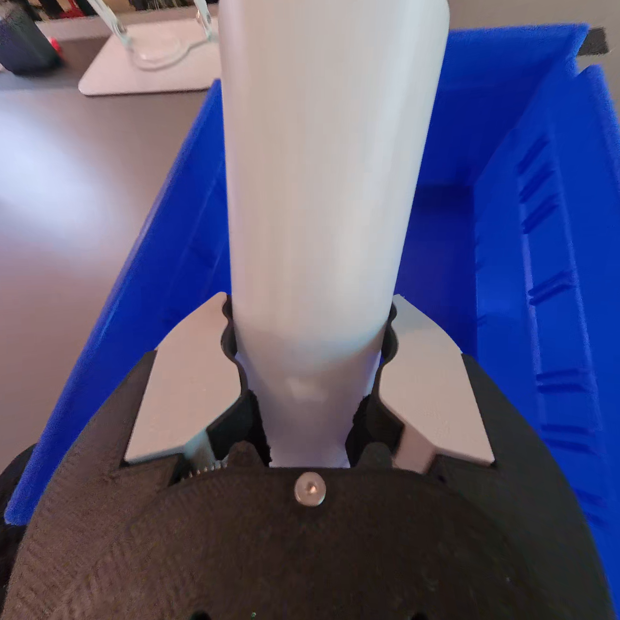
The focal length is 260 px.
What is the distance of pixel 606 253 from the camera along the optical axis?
0.108 m

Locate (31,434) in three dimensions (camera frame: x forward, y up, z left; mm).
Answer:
(207, -99, 221)

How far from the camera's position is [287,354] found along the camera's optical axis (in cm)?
9.5

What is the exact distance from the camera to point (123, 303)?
4.83 inches

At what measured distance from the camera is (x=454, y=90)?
176 millimetres

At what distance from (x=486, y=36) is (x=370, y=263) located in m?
0.180

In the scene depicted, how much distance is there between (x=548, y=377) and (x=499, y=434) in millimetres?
91

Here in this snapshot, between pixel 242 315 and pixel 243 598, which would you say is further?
pixel 242 315

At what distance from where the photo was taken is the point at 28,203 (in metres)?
0.306

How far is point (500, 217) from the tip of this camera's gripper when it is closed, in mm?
155

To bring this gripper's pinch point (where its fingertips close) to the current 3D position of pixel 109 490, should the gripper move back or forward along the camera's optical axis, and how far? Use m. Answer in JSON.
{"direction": "back", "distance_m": 0.092}

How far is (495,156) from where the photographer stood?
0.204 meters

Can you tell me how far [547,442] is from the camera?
12.0 cm

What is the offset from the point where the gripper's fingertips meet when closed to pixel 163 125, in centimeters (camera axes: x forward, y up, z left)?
(18.1, 22.3, 18.1)

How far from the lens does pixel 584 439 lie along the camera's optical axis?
0.104 m

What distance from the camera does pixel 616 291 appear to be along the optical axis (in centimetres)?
10.2

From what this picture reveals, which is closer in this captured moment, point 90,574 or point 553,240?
point 90,574

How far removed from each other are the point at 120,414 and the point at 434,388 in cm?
8.6

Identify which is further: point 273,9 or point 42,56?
point 42,56

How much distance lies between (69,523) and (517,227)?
0.231 m

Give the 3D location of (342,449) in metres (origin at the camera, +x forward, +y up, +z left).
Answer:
(0.123, -0.066, -0.016)

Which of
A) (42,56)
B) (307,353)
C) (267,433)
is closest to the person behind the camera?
(307,353)

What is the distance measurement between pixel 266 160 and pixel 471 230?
21.3cm

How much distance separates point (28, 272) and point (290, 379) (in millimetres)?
335

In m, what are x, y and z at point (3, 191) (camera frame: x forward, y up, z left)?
(0.319, 0.146, 0.376)

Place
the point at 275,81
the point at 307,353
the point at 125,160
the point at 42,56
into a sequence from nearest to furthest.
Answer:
the point at 275,81
the point at 307,353
the point at 125,160
the point at 42,56

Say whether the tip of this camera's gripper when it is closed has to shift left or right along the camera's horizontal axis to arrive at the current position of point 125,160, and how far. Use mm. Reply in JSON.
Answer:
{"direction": "left", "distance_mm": 219}
